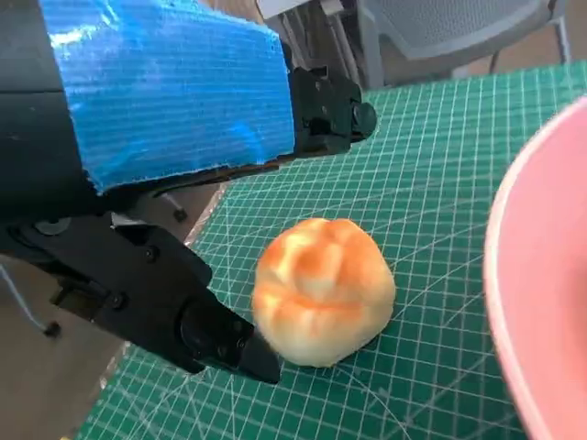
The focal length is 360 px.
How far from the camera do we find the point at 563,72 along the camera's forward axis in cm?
27.2

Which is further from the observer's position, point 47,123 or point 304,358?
point 304,358

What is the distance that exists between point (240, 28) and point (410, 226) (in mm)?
184

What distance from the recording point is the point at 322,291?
16.9cm

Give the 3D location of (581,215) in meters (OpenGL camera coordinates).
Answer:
(0.104, 0.002, -0.129)

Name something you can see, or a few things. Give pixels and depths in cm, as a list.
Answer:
- round bun [323, 289]: 16.9 cm

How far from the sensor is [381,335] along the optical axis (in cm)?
18.9

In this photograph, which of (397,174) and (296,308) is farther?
(397,174)

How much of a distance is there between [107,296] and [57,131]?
3.8 cm

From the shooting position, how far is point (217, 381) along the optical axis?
20.5 cm

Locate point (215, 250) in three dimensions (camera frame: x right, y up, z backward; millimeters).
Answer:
(-59, -22, -279)

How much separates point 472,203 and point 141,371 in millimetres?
235

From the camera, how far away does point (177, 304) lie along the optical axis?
3.50 inches

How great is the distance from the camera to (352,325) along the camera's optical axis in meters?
0.167

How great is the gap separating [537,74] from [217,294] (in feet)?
0.979

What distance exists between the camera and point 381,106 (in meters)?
0.332

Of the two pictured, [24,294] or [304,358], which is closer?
[304,358]

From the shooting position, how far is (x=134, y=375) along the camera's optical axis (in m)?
0.227
